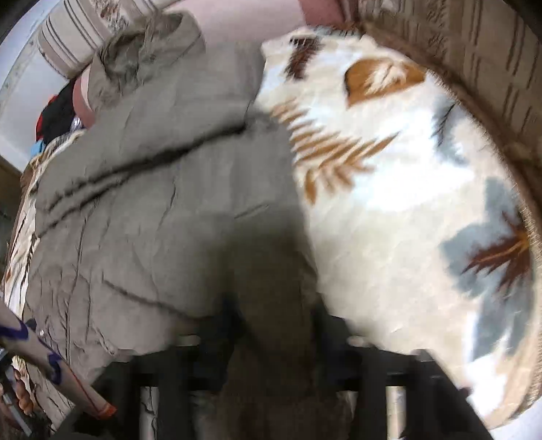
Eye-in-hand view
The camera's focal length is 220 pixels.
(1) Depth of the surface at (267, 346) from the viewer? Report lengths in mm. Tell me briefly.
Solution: Approximately 108 mm.
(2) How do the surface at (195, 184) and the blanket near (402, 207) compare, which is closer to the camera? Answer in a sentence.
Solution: That would be the blanket near (402, 207).
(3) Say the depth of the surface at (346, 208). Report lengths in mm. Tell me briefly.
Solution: 142 mm, roughly.
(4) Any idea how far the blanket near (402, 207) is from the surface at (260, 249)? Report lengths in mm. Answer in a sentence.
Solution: It comes to 98 mm.
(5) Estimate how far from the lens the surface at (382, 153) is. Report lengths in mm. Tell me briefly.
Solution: About 159 mm.
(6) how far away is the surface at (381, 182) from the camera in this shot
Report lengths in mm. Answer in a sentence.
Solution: It's about 146 mm away.
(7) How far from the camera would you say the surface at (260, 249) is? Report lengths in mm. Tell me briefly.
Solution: Depth: 134 mm.
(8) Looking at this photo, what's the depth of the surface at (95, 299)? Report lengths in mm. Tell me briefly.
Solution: 135 mm from the camera.
